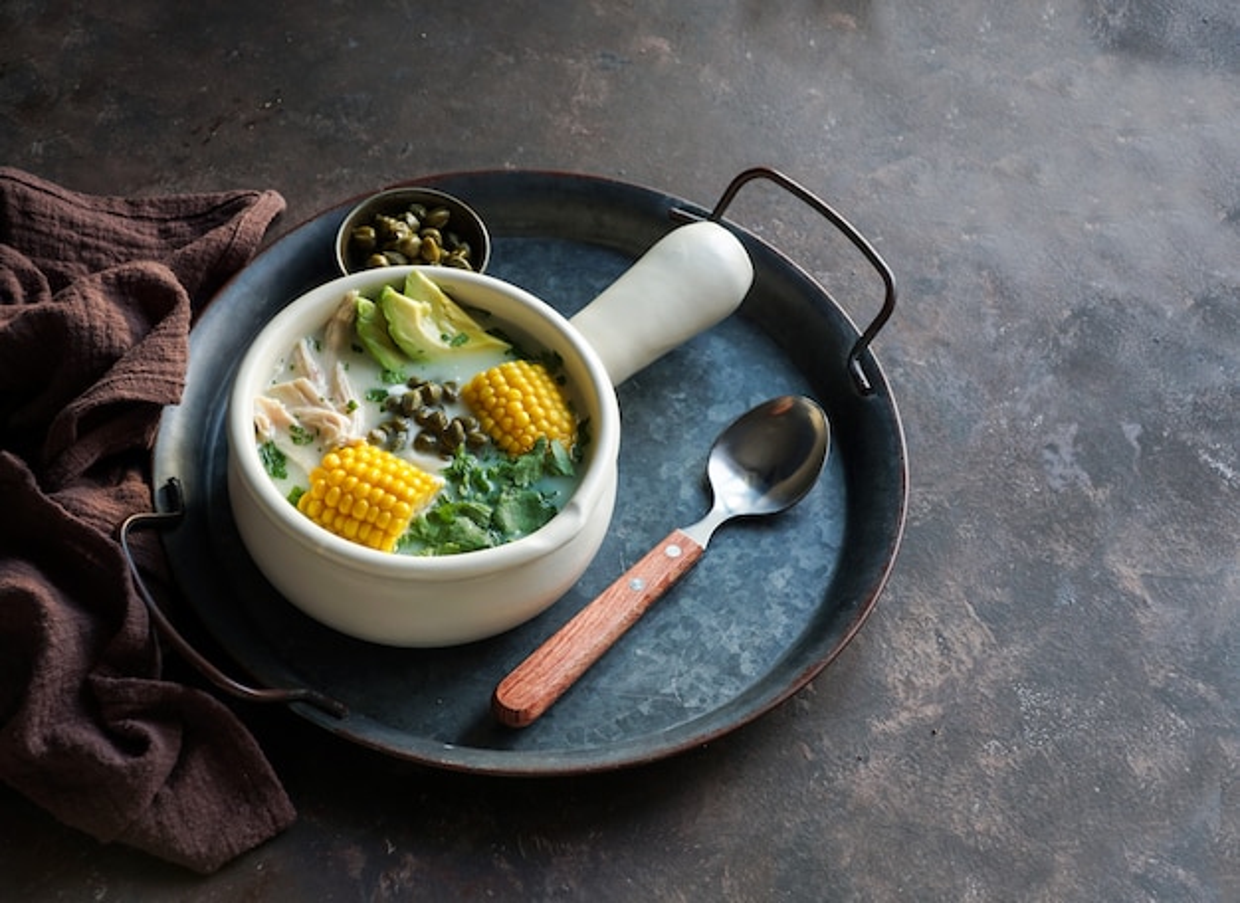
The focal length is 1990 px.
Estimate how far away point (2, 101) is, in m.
0.945
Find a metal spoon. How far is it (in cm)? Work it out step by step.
Pixel: (737, 488)
Edges: (500, 717), (821, 408)
Span in the image = √((821 - 500)² + (717 - 408)²) = 446 px
Real span ≈ 18.2 cm
Distance from the camera = focal length · real span / span in the image = 1990 · 18.2 / 446 = 81.2 cm
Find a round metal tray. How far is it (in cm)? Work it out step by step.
Pixel: (664, 488)
Edges: (165, 547), (902, 476)
Span in the image = √((902 - 165)² + (547 - 476)²) = 740 px
Real span ≈ 29.8 cm
Distance from the camera = focal length · real span / span in the image = 1990 · 29.8 / 740 = 80.1 cm
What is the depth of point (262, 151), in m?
0.947
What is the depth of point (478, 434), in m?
0.773
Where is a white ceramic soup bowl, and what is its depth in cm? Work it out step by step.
Pixel: (512, 565)
Edges: (286, 597), (741, 252)
Span in the image = √((741 - 286)² + (597 - 252)²) = 571 px
Real span ≈ 21.3 cm
Distance from the camera = focal length · real span / span in the image = 1990 · 21.3 / 571 = 74.2 cm
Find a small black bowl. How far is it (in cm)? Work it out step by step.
Pixel: (401, 206)
Edges: (337, 232), (486, 228)
Span in the image = √((486 - 337)² + (232 - 228)²) = 149 px
Real span ≈ 6.4 cm
Distance from the camera = focal length · real span / span in the image = 1990 · 6.4 / 149 = 85.5 cm
